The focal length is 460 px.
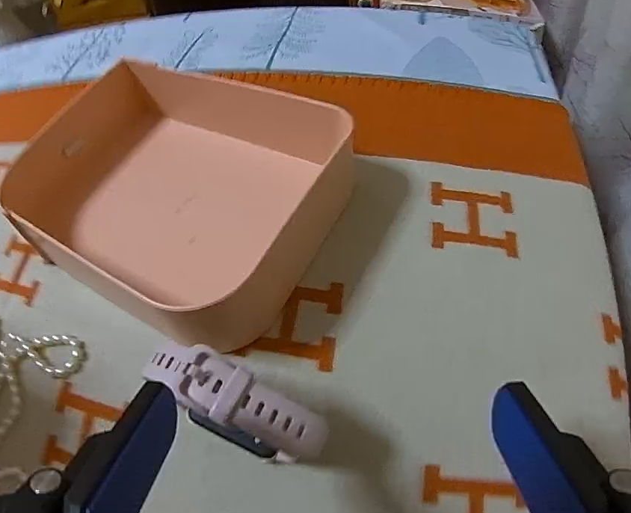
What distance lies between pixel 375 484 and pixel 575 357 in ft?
0.351

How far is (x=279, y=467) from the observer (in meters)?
0.171

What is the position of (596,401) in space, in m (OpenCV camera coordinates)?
(0.125, 0.065, 0.169)

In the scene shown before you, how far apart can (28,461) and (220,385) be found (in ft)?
0.426

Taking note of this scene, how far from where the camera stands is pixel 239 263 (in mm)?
225

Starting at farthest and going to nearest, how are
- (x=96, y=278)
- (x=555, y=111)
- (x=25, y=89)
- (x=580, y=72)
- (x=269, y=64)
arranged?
1. (x=580, y=72)
2. (x=25, y=89)
3. (x=269, y=64)
4. (x=555, y=111)
5. (x=96, y=278)

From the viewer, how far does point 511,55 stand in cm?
31.8

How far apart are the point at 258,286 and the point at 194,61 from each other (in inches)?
9.92

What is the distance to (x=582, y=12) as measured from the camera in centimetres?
57.6

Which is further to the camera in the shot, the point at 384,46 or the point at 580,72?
the point at 580,72

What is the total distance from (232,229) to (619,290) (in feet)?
1.017

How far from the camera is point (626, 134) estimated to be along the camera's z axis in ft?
1.309

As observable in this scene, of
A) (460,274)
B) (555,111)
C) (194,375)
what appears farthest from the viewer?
(555,111)

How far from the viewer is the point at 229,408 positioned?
134 millimetres

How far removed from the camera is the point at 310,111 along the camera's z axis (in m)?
0.226

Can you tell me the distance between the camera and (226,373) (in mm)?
141

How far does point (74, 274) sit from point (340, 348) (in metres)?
0.147

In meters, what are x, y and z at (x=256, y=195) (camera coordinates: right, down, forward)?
(-0.032, -0.034, 0.249)

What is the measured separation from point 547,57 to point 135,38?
67.9 cm

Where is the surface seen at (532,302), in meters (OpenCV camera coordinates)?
(0.103, 0.022, 0.200)

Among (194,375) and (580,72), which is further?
(580,72)

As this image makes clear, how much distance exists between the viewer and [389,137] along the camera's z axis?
0.268 metres

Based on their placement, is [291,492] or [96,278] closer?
[291,492]
